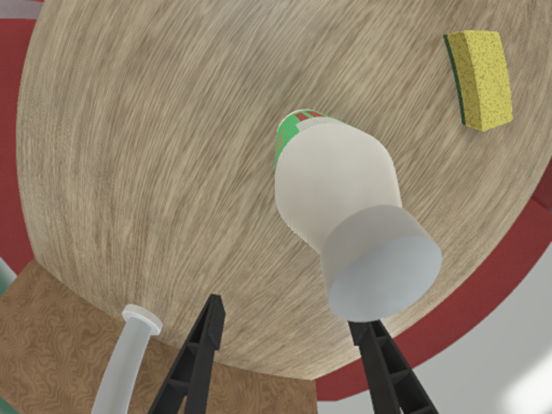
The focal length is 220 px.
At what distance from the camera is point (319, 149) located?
0.237 ft

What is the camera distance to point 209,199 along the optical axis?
226 mm

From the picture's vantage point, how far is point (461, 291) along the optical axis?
1612 millimetres

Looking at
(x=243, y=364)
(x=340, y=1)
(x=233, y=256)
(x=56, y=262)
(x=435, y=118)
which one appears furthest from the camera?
(x=243, y=364)

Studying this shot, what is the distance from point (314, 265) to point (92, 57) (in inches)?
14.74

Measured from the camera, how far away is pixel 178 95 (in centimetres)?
17.2

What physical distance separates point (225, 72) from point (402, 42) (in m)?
0.172

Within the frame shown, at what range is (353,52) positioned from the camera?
15.3 centimetres

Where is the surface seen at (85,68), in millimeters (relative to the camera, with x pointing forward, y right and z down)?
(144, -217, -158)

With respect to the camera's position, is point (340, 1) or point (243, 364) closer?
point (340, 1)

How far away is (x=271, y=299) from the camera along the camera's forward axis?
0.305 m

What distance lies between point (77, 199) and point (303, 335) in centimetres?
45.1

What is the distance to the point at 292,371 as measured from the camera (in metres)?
0.476

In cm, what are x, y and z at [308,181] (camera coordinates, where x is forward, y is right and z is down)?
(6.9, 1.1, -0.8)

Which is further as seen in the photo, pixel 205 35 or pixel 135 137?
pixel 135 137

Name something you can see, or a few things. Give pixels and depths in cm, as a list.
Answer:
- bottle [369, 243]: 4.0 cm
- sponge [474, 81]: 12.3 cm

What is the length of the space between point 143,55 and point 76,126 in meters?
0.131

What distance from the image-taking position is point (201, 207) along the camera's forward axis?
0.230 meters
